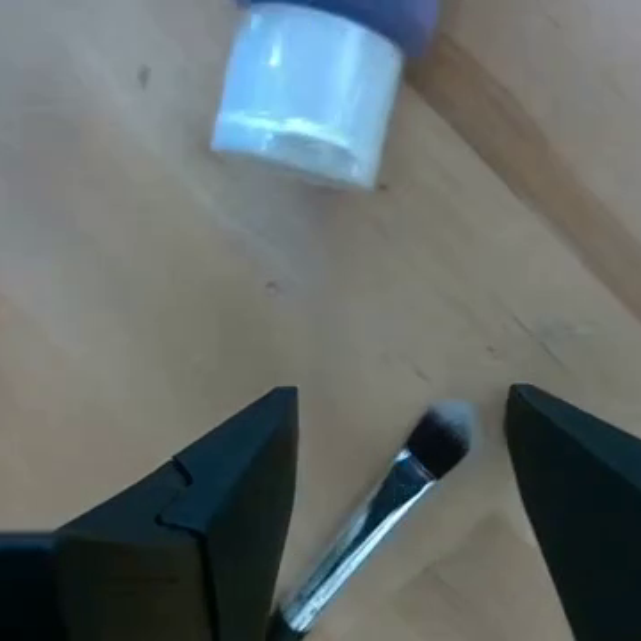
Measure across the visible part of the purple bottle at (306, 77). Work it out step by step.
Physical size ~ 2.5 cm
Edges: (229, 62), (396, 95)
Apparent size = sqrt((396 - 229)**2 + (95 - 62)**2) = 170 px
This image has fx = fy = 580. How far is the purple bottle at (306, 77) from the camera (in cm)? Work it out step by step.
Depth = focal length * physical size / apparent size = 580 * 2.5 / 170 = 8.5 cm
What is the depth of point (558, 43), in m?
0.103
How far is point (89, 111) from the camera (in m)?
0.117
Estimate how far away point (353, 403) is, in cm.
11.5
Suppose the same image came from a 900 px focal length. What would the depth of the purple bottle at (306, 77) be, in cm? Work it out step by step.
Depth = focal length * physical size / apparent size = 900 * 2.5 / 170 = 13.2 cm
